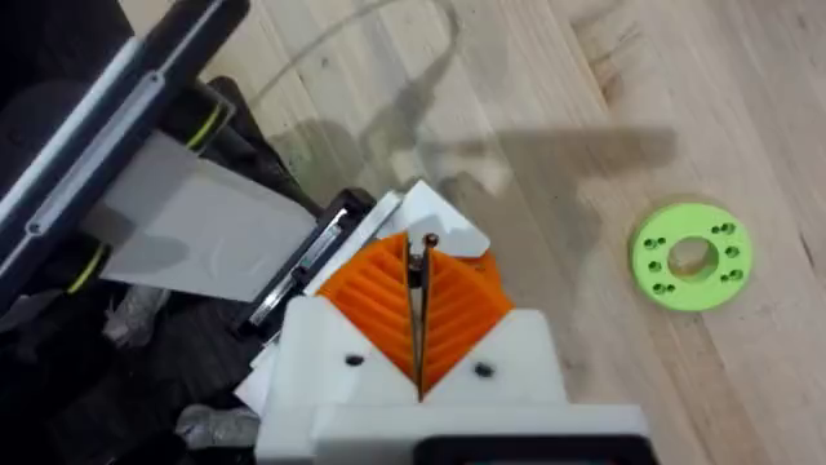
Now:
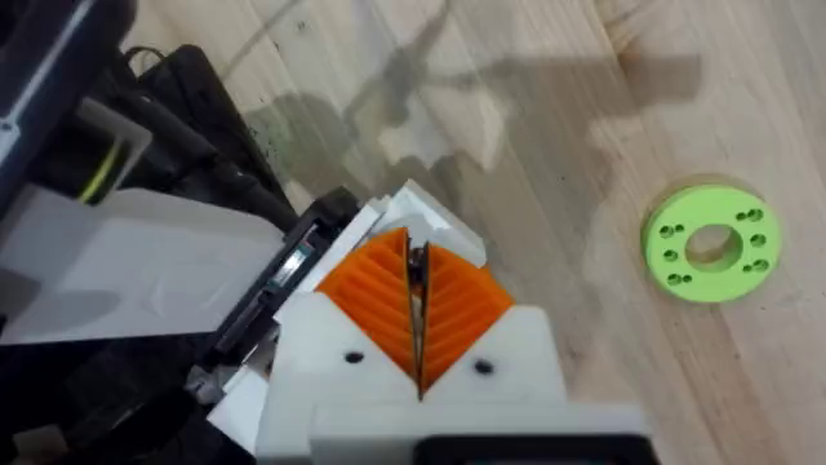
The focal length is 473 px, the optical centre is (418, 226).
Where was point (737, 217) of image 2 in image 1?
[712, 231]
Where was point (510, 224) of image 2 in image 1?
[508, 238]
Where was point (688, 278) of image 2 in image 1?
[672, 287]
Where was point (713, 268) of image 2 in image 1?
[693, 278]
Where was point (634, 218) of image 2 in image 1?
[620, 234]
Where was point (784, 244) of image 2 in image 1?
[755, 256]
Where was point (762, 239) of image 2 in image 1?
[735, 251]
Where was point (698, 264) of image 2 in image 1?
[680, 274]
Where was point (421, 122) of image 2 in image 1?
[428, 145]
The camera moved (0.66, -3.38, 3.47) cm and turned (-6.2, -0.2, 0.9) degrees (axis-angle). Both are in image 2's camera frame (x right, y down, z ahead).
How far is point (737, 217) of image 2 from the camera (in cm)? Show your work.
In image 1: (712, 231)
Lens distortion: small
With the camera's turn undone = (712, 231) rotated by (6.2, 0.2, -0.9) degrees = (715, 175)
Shift in y = 175 - 217 = -42 px
Pixels from centre = 175 - 226 = -51 px
Depth = (focal length · move down - pixels from centre · move ahead) / shift = (473 · (-3.38) - (-51) · 3.47) / (-42) = (-1598.74 - (-176.97)) / (-42) = -1421.77 / (-42) = 33.9 cm
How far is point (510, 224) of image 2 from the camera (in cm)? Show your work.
In image 1: (508, 238)
Lens distortion: small
With the camera's turn undone = (508, 238) rotated by (6.2, 0.2, -0.9) degrees = (510, 185)
Shift in y = 185 - 224 = -39 px
Pixels from centre = 185 - 226 = -41 px
Depth = (focal length · move down - pixels from centre · move ahead) / shift = (473 · (-3.38) - (-41) · 3.47) / (-39) = (-1598.74 - (-142.27)) / (-39) = -1456.47 / (-39) = 37.3 cm
